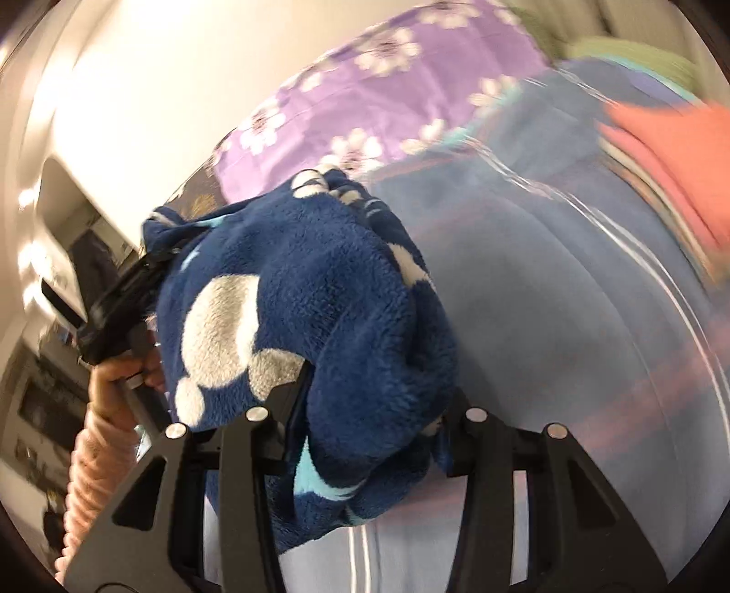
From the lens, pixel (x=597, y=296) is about one hundred sixty-five millimetres away.
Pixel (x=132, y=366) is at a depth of one hundred ninety-two millimetres.
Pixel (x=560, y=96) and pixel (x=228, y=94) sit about one thousand two hundred fifty-three millimetres from each other.
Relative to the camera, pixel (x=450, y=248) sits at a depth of three hundred twenty-six millimetres.
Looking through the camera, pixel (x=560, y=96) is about three hundred seventy-six millimetres away.
